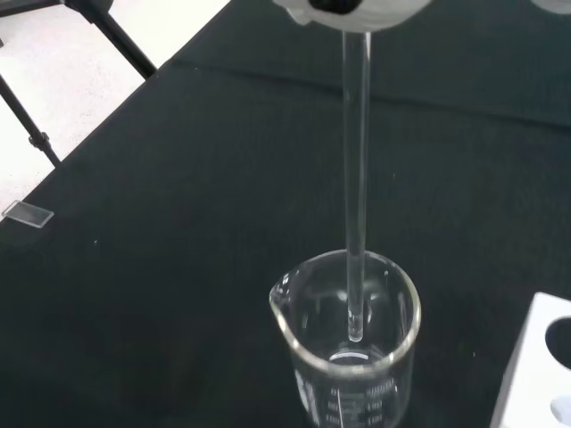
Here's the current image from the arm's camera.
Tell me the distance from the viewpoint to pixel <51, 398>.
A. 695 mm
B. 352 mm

B.

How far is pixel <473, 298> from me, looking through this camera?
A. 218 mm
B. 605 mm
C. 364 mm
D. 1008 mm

C.

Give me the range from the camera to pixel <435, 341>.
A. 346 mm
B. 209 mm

A.

